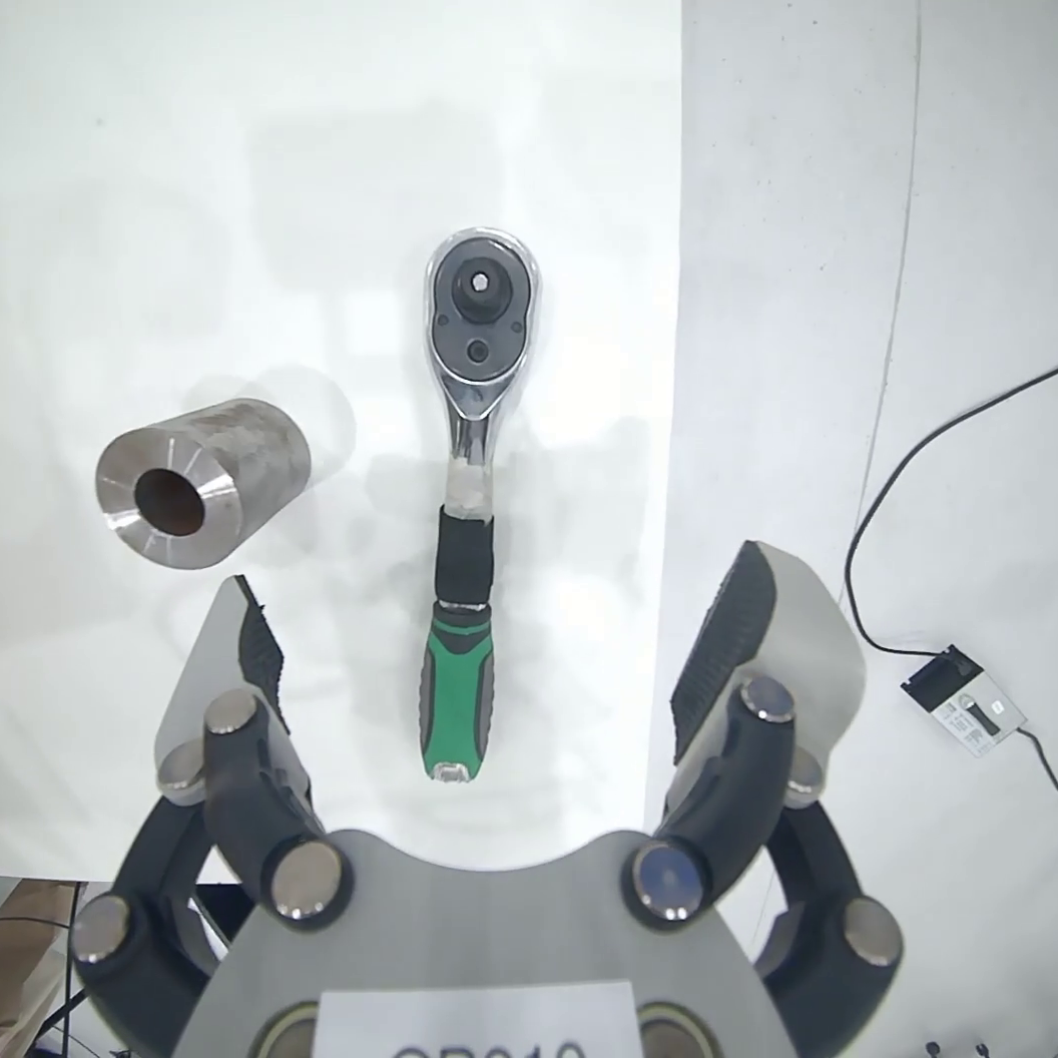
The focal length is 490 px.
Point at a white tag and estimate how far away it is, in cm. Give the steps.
Position in the image: (473, 1023)
Endpoints: (317, 1018), (636, 1018)
Size in pixels = 636 - 317 = 319 px
Physical size: about 3.3 cm
Distance from the camera = focal length * physical size / size in pixels = 490 * 3.3 / 319 = 5.1 cm
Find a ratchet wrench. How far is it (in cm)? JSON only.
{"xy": [470, 482], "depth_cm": 15.8}
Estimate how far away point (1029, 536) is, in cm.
80.0
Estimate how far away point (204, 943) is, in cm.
6.8
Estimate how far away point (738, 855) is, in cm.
6.5
